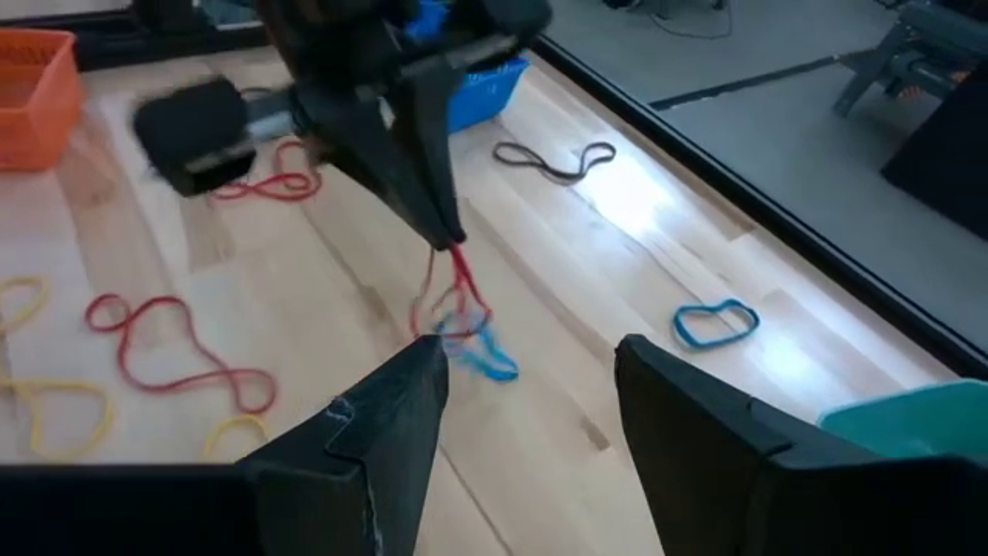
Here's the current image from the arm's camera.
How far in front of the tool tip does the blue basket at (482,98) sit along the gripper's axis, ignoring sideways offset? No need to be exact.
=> The forward distance from the fingertips along the gripper's pointing direction to the blue basket at (482,98) is 39 centimetres.
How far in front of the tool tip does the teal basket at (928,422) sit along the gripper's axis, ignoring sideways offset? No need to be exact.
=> The forward distance from the fingertips along the gripper's pointing direction to the teal basket at (928,422) is 16 centimetres.
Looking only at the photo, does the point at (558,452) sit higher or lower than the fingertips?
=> In the photo, the point at (558,452) appears lower than the fingertips.
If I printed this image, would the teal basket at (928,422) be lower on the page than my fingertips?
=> Yep.
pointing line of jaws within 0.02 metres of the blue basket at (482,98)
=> nope
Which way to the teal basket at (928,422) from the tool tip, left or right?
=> Aligning the TCP with the teal basket at (928,422) requires a shift to the right.
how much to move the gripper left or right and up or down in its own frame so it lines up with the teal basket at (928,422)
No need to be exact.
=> In gripper coordinates, pointing the fingers straight at the teal basket at (928,422) calls for a shift of 26 centimetres right and 14 centimetres down.
